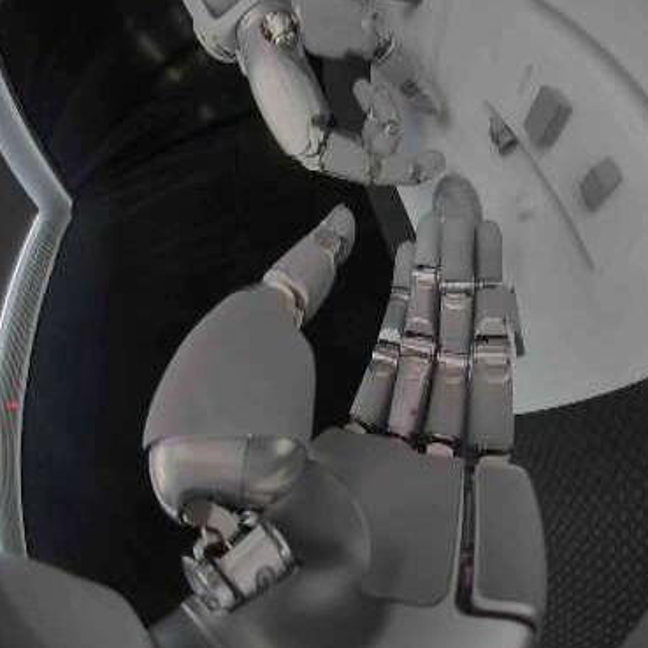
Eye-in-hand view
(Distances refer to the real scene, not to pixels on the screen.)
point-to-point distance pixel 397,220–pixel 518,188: 21.3 cm
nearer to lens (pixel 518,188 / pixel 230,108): Pixel 518,188
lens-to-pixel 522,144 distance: 8.6 cm
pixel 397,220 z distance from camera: 31.0 cm
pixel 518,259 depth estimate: 12.0 cm
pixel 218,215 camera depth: 76.7 cm
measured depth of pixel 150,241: 77.1 cm
